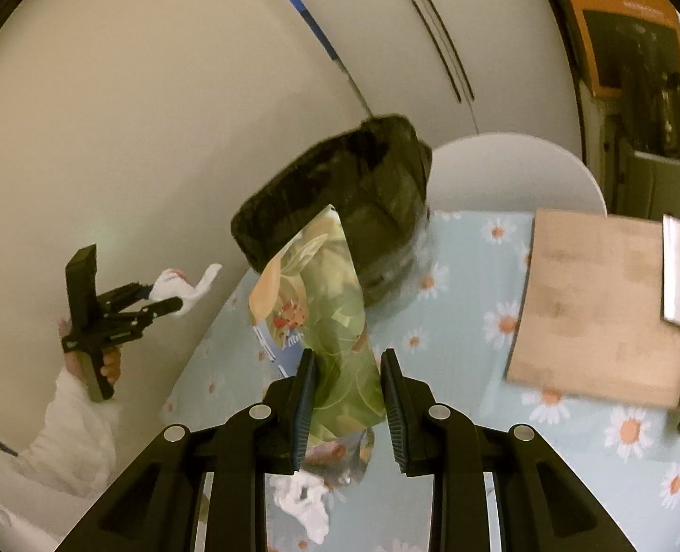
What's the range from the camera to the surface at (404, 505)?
0.212 m
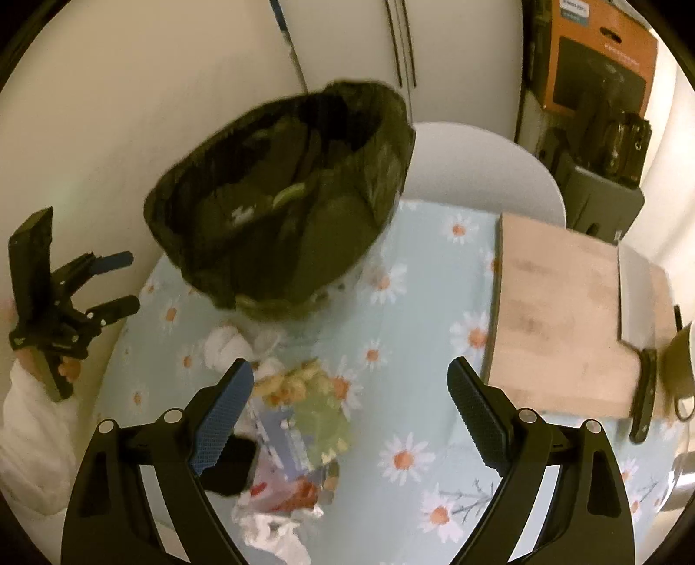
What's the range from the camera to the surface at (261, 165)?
0.324 m
